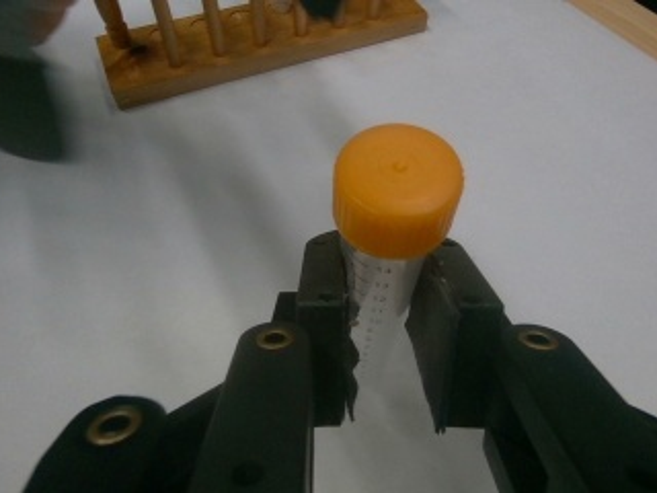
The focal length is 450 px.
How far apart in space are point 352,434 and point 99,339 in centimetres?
12.4

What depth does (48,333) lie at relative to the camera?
21.1 centimetres

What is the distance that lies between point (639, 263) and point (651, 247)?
0.62 inches

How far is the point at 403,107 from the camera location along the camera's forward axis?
30.4cm

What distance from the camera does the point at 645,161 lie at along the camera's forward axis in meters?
0.277

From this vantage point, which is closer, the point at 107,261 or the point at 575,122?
the point at 107,261

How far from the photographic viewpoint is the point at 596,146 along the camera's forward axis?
28.4 centimetres

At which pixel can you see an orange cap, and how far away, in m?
[397,190], 0.056 m

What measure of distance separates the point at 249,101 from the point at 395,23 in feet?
0.432

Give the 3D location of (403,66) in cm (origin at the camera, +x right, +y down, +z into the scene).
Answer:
(5.6, -13.3, 32.9)

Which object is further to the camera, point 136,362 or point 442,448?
point 136,362

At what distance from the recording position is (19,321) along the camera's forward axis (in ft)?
0.702

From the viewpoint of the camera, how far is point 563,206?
256mm

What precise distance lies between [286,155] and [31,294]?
155 mm

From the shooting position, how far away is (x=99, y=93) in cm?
30.9

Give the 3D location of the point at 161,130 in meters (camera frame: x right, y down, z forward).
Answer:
(-0.108, -0.075, 0.289)

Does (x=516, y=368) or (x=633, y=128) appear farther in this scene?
(x=633, y=128)

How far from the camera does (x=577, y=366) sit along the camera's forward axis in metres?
0.063
